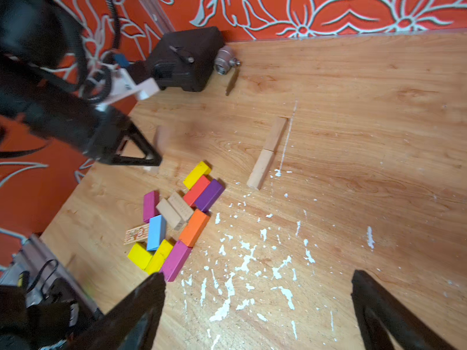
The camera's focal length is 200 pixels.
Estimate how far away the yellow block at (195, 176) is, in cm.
40.7
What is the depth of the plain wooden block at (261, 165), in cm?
38.0
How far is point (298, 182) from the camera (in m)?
0.353
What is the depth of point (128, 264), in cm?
39.4
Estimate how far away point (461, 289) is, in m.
0.232
